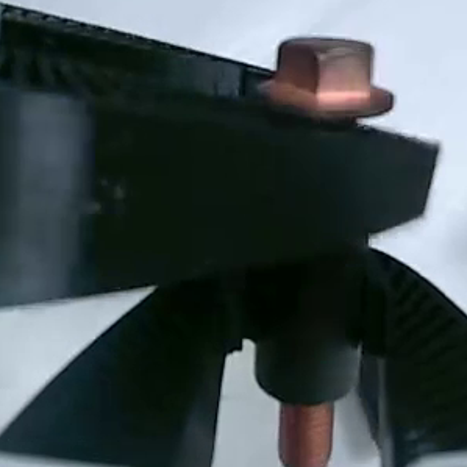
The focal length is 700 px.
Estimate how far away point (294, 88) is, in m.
0.102
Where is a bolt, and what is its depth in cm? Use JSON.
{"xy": [324, 77], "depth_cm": 9.8}
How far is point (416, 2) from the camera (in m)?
0.430
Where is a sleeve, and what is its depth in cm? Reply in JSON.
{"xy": [303, 352], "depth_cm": 12.5}
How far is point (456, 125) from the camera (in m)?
0.341
